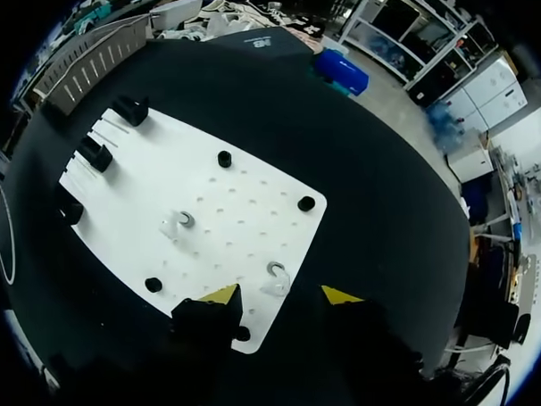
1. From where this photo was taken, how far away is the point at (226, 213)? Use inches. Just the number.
5.9
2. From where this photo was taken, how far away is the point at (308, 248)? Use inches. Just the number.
6.3
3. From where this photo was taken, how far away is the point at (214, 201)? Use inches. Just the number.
6.0
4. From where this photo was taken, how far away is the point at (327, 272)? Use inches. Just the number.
6.2
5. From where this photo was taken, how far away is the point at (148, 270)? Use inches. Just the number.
4.9
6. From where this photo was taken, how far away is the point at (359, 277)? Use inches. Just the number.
6.4
